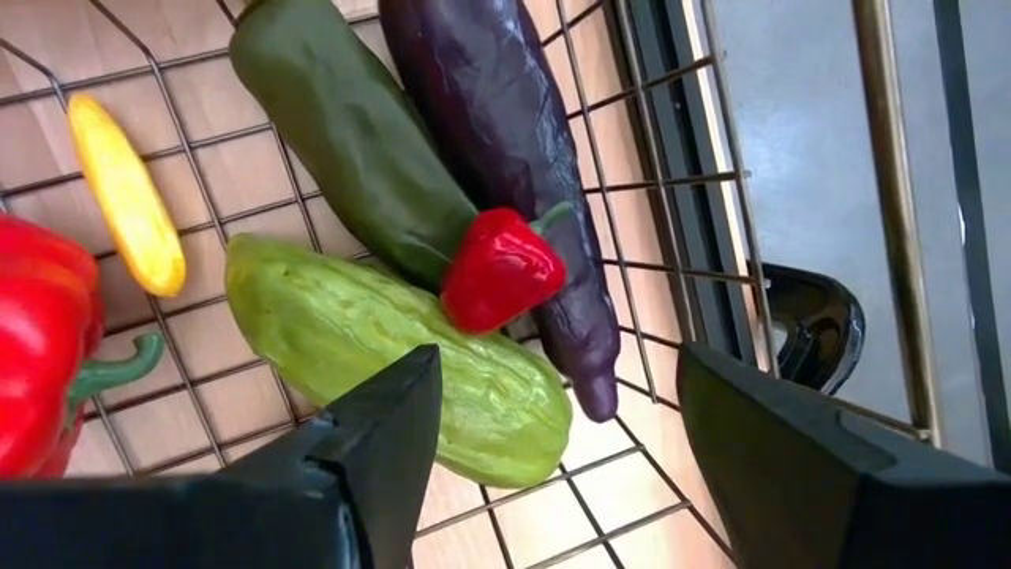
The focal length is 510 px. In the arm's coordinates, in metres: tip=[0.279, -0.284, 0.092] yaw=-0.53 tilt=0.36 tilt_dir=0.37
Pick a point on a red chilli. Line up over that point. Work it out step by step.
Red chilli: at (498, 271)
Going straight down, the gripper lands at: (501, 333)
Offset right in the image ≈ -0.004 m
Offset up in the image ≈ 0.020 m
Image right, in the arm's axes = (cos(yaw), sin(yaw)) = (cos(-0.53), sin(-0.53)) = (0.863, -0.506)
Image up, in the arm's axes = (-sin(yaw), cos(yaw)) = (0.506, 0.863)
Move = offset right · image right + offset up · image up = -0.004 · (0.863, -0.506) + 0.020 · (0.506, 0.863) = (0.007, 0.019) m
Goal = tip + move = (0.279, -0.284) + (0.007, 0.019) = (0.286, -0.265) m
Length of the move = √(0.007² + 0.019²) = 0.02025 m
Lined up before moving (within 0.02 m)? 0.02025 ≥ 0.02, so no
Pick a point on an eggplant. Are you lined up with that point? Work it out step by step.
Eggplant: at (504, 166)
Going straight down, the gripper lands at: (501, 333)
Offset right in the image ≈ 0.002 m
Offset up in the image ≈ 0.051 m
Image right, in the arm's axes = (cos(yaw), sin(yaw)) = (cos(-0.53), sin(-0.53)) = (0.863, -0.506)
Image up, in the arm's axes = (-sin(yaw), cos(yaw)) = (0.506, 0.863)
Move = offset right · image right + offset up · image up = 0.002 · (0.863, -0.506) + 0.051 · (0.506, 0.863) = (0.028, 0.043) m
Goal = tip + move = (0.279, -0.284) + (0.028, 0.043) = (0.307, -0.241) m
Length of the move = √(0.028² + 0.043²) = 0.051 m
Lined up (within 0.02 m)? 0.051 ≥ 0.02, so no
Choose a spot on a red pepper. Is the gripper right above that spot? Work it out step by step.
Red pepper: at (38, 342)
Going straight down, the gripper lands at: (501, 333)
Offset right in the image ≈ -0.113 m
Offset up in the image ≈ 0.005 m
Image right, in the arm's axes = (cos(yaw), sin(yaw)) = (cos(-0.53), sin(-0.53)) = (0.863, -0.506)
Image up, in the arm's axes = (-sin(yaw), cos(yaw)) = (0.506, 0.863)
Move = offset right · image right + offset up · image up = -0.113 · (0.863, -0.506) + 0.005 · (0.506, 0.863) = (-0.095, 0.061) m
Goal = tip + move = (0.279, -0.284) + (-0.095, 0.061) = (0.184, -0.223) m
Length of the move = √((-0.095)² + 0.061²) = 0.113 m
Lined up (within 0.02 m)? 0.113 ≥ 0.02, so no
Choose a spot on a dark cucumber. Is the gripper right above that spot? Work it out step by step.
Dark cucumber: at (343, 141)
Going straight down, the gripper lands at: (501, 333)
Offset right in the image ≈ -0.045 m
Offset up in the image ≈ 0.057 m
Image right, in the arm's axes = (cos(yaw), sin(yaw)) = (cos(-0.53), sin(-0.53)) = (0.863, -0.506)
Image up, in the arm's axes = (-sin(yaw), cos(yaw)) = (0.506, 0.863)
Move = offset right · image right + offset up · image up = -0.045 · (0.863, -0.506) + 0.057 · (0.506, 0.863) = (-0.010, 0.072) m
Goal = tip + move = (0.279, -0.284) + (-0.010, 0.072) = (0.269, -0.212) m
Length of the move = √((-0.010)² + 0.072²) = 0.073 m
Lined up (within 0.02 m)? 0.073 ≥ 0.02, so no
